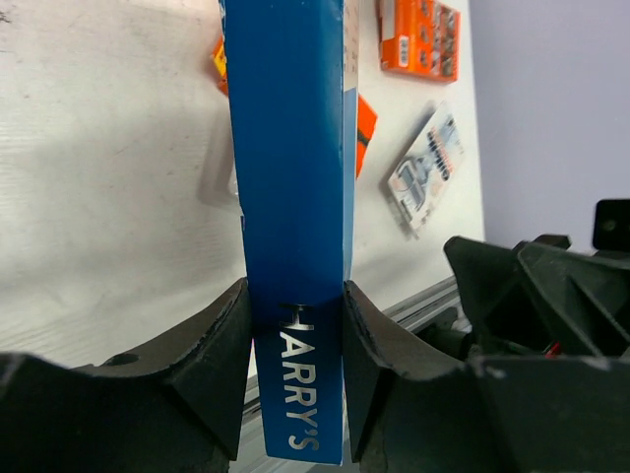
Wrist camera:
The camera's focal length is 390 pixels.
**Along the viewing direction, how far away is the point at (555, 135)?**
around 68.2 cm

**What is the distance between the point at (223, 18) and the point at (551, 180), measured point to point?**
around 75.6 cm

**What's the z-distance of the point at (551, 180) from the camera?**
around 70.2 cm

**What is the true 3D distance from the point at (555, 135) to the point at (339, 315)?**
around 72.4 cm

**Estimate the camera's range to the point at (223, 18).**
around 10.4 cm

